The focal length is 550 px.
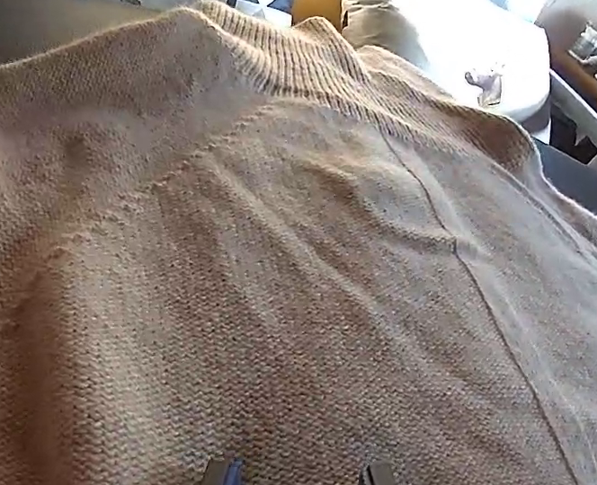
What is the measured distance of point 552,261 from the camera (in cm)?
27.4

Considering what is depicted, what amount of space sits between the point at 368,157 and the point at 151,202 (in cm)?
11.5

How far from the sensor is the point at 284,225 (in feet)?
0.632

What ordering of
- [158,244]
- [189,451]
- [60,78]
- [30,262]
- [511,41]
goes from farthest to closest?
[511,41] → [60,78] → [158,244] → [30,262] → [189,451]

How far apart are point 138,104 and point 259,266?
0.282 feet

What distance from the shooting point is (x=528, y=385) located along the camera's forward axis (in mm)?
187

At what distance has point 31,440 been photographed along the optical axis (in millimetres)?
106

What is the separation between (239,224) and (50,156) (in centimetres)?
6.9

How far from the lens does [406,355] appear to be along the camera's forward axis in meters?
0.171

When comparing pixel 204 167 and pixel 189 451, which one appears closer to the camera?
pixel 189 451

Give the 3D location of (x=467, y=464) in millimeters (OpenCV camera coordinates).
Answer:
(51, 65, 149)

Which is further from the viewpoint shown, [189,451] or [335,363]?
[335,363]

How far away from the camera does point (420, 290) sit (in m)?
0.199

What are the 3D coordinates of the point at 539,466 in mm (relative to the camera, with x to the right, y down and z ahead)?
(81, 72, 159)

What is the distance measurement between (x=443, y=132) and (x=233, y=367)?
0.233 meters

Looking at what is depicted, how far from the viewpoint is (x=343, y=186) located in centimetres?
22.5

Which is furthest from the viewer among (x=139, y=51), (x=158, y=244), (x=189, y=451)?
(x=139, y=51)

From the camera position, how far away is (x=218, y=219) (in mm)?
181

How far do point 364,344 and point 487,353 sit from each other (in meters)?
0.055

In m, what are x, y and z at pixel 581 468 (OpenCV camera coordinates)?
(0.103, 0.078, 0.168)

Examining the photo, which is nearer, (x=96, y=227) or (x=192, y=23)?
(x=96, y=227)

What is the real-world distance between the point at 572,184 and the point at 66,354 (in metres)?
0.487

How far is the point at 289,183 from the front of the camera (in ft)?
0.701
